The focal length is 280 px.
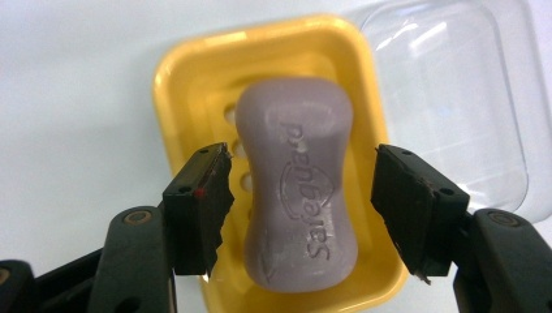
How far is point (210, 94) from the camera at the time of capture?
0.450 feet

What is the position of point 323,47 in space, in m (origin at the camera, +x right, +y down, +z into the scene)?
(0.021, -0.050, 0.128)

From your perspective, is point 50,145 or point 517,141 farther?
point 517,141

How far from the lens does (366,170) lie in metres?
0.13

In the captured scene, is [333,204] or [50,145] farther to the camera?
[50,145]

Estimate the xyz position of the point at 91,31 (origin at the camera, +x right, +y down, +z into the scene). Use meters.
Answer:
(-0.093, -0.063, 0.141)

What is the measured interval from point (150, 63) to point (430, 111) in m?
0.15

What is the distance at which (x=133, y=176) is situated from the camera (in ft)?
0.48

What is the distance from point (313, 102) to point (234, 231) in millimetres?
84

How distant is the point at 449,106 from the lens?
162mm

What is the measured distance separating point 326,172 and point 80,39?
0.457 ft

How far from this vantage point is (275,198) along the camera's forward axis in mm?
94

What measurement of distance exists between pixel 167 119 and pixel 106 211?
70 millimetres

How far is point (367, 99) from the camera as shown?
0.400 ft

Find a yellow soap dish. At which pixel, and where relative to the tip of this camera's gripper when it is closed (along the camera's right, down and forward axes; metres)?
[176, 78], offset (-0.051, -0.040, 0.003)

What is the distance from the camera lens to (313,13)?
151 millimetres

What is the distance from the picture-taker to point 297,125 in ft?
0.30

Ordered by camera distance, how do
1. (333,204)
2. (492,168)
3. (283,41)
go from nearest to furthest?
(333,204)
(283,41)
(492,168)
